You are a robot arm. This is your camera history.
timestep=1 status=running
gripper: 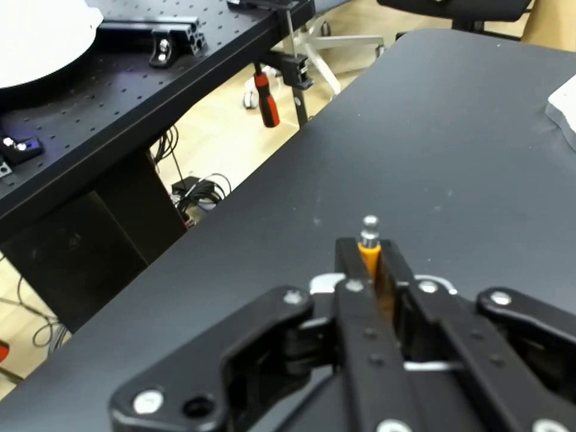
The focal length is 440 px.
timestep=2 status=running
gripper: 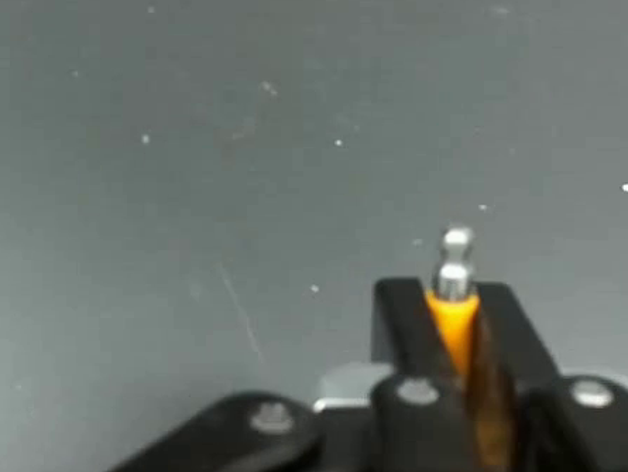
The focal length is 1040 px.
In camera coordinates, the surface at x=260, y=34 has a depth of 10.7 inches.
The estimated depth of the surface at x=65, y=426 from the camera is 9.2 inches.
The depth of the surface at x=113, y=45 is 10.4 inches.
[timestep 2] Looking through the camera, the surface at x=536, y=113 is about 10.8 inches away.
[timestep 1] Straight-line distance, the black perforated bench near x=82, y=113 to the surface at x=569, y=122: 20.8 inches.
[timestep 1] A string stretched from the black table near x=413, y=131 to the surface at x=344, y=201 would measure 5.6 inches.
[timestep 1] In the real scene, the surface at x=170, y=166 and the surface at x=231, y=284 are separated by 53.9 inches, point to point.
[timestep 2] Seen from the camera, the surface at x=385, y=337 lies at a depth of 6.0 inches.
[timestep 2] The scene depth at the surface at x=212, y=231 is 9.9 inches.
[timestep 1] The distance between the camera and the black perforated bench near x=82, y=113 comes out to 18.1 inches.
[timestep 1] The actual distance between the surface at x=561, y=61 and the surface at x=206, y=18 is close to 18.8 inches.
